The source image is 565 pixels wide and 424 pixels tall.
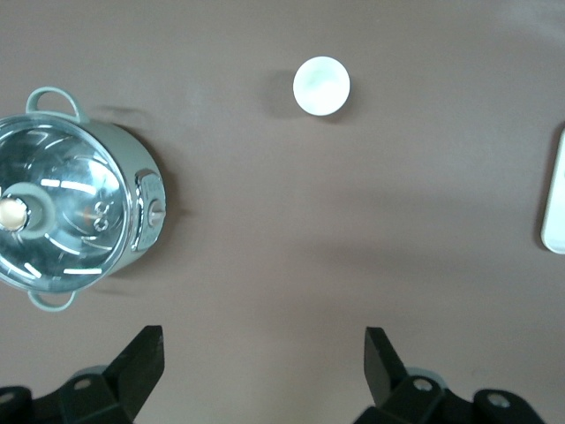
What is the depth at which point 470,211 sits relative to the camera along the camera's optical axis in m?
0.573

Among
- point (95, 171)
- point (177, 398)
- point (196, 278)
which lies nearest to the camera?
point (95, 171)

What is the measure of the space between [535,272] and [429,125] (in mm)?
318

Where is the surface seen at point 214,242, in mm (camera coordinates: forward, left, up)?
(592, 122, -46)

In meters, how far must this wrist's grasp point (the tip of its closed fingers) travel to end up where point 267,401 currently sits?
0.559

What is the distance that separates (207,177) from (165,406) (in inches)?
17.61

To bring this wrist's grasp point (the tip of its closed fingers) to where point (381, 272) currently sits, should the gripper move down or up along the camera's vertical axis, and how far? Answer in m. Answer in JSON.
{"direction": "down", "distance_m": 0.036}

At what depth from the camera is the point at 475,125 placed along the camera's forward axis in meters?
0.549

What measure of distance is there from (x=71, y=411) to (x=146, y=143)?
21.01 inches

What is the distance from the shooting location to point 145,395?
0.429 ft

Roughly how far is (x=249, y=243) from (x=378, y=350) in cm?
47.4

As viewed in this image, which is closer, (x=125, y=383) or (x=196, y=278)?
(x=125, y=383)

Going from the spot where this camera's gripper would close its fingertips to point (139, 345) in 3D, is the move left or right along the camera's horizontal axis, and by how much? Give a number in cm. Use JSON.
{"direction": "left", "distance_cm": 4.5}

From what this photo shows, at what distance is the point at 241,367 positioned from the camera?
2.074 feet

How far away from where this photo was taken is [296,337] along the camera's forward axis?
61.9 cm

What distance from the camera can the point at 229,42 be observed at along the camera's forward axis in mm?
537

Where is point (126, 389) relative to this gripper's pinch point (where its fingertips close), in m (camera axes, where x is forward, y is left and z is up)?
(-0.046, 0.045, 0.002)

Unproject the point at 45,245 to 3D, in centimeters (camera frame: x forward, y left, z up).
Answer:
(53.0, 37.5, -4.6)

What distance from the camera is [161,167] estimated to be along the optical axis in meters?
0.573

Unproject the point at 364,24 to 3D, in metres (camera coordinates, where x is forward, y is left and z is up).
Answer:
(0.528, -0.123, 0.298)

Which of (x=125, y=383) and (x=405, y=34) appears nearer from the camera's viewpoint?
(x=125, y=383)

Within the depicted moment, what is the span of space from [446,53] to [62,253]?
2.233 ft

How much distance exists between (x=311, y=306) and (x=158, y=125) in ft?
1.325

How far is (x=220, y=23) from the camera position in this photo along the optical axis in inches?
20.97

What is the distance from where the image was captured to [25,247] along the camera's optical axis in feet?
1.665

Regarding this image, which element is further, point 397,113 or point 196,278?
point 196,278

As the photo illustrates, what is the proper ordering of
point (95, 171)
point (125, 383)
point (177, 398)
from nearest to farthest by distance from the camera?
point (125, 383) < point (95, 171) < point (177, 398)
